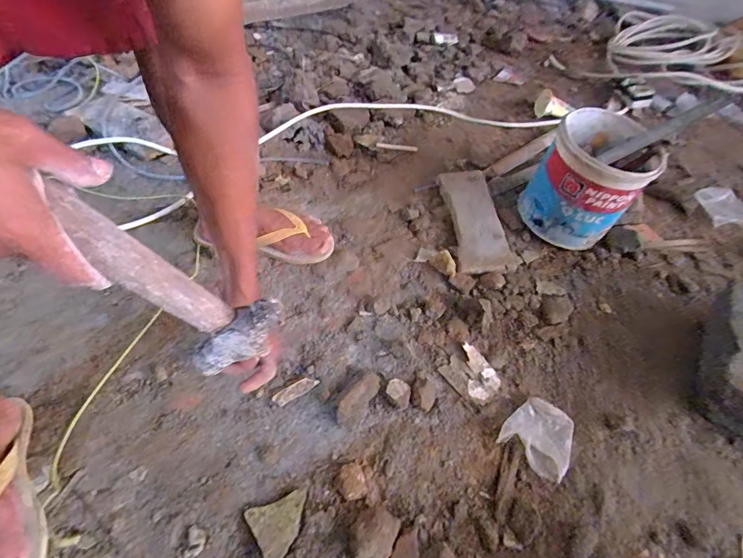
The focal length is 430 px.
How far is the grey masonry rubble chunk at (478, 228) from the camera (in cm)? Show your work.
Opposite edges: (466, 171), (490, 272)
True span ≈ 20.7 cm
Span in pixels = √((490 - 466)² + (272 - 171)²) = 104 px
Depth = focal length · true span / span in pixels = 430 · 20.7 / 104 = 85.6 cm
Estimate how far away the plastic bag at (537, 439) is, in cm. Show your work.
Opposite edges: (505, 420), (567, 470)
True span ≈ 10.5 cm
Span in pixels = √((567 - 505)² + (470 - 420)²) = 80 px
Depth = focal length · true span / span in pixels = 430 · 10.5 / 80 = 56.4 cm
